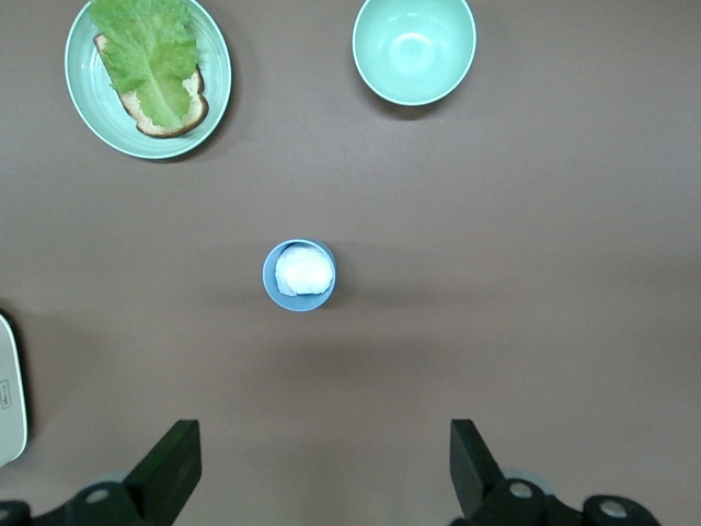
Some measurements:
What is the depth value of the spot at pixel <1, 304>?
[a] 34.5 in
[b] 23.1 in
[b]
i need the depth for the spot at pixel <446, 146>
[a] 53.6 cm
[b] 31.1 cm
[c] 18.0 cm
[a]
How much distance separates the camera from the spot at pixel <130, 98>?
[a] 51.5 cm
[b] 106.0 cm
[a]
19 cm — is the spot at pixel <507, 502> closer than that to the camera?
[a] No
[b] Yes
[b]
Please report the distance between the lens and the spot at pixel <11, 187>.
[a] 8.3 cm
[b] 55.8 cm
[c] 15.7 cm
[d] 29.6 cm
[b]
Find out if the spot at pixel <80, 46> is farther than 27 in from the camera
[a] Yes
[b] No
[b]
